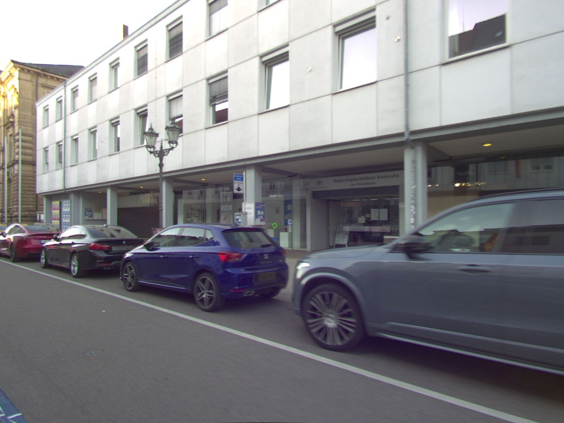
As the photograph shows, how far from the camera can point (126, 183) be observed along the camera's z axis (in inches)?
786

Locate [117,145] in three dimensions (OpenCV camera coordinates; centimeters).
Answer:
(-1036, -407, 2160)

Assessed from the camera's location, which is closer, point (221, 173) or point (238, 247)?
point (238, 247)

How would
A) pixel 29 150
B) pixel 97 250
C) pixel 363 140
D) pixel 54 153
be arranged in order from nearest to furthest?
1. pixel 97 250
2. pixel 363 140
3. pixel 54 153
4. pixel 29 150

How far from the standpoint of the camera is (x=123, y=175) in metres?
19.8

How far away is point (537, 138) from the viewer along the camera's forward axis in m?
9.58

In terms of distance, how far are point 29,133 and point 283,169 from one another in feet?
114

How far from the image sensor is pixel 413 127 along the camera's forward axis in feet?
31.2

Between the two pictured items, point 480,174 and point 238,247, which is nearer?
point 238,247

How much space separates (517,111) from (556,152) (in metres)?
3.56

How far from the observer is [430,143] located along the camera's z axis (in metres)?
10.3

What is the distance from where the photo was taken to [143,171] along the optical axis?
728 inches

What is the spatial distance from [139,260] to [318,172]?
387 inches

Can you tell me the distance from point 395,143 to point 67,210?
2667 centimetres

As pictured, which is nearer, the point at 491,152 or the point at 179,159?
the point at 491,152

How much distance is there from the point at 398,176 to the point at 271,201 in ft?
27.6

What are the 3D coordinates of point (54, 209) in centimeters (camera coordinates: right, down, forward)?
(-1950, -12, 2916)

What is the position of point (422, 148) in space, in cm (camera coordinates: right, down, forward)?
(381, -165, 975)

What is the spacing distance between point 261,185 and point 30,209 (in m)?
33.8

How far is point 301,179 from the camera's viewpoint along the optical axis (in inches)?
638

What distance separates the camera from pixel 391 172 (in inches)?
505

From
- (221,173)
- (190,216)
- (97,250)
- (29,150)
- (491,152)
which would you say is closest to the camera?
(97,250)

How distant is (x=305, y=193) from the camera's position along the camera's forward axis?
16.5 m
